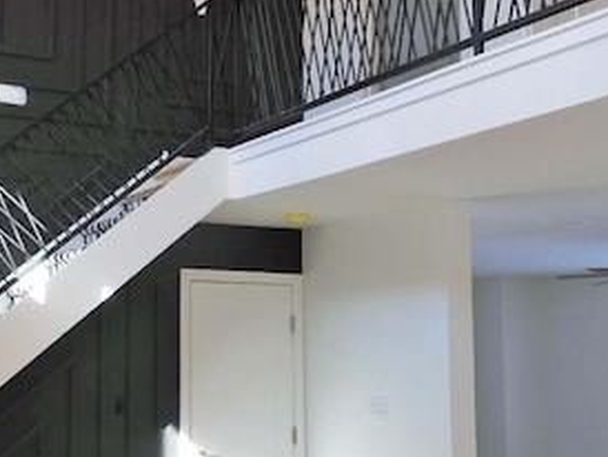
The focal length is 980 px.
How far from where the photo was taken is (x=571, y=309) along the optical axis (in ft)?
36.1

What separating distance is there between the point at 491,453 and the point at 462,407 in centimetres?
529

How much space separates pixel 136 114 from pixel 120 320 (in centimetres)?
146

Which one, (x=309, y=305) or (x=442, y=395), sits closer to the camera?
(x=442, y=395)

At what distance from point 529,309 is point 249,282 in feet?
16.4

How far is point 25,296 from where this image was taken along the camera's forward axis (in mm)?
4983

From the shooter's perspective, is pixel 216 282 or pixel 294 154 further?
pixel 216 282

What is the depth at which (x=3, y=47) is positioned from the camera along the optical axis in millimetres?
6479

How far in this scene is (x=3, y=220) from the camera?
627 cm

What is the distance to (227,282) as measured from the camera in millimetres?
7007

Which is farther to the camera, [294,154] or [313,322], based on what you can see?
[313,322]

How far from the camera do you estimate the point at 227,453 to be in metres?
6.80

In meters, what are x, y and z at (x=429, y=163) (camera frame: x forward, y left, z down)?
(4.81, -0.59, -0.31)

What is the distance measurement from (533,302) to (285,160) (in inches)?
253

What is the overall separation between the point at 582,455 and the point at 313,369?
4.87 metres

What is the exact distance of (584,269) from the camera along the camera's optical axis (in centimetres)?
1009

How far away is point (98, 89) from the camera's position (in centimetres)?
678

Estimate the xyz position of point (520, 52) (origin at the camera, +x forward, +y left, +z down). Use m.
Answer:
(3.92, -0.82, -0.68)

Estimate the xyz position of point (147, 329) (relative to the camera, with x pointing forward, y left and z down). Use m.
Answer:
(6.71, 1.08, 0.70)

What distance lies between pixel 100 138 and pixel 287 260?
5.35 feet

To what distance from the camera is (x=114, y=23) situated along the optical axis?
22.7 ft
